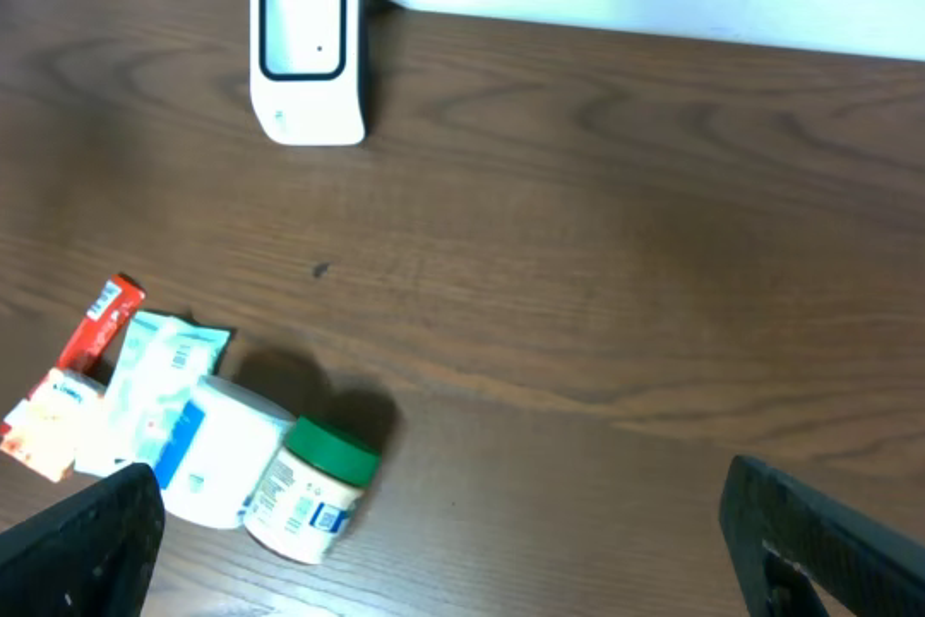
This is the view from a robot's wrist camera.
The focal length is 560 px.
The sideways correction needed to align the end effector with the jar at pixel (317, 479) is 0.077 metres to the left.
The separation between the fingertips and the green lid at pixel (321, 444) measures 0.298 metres.
Along the gripper's pointing direction, the jar at pixel (317, 479) lies ahead of the fingertips by 0.215 metres.
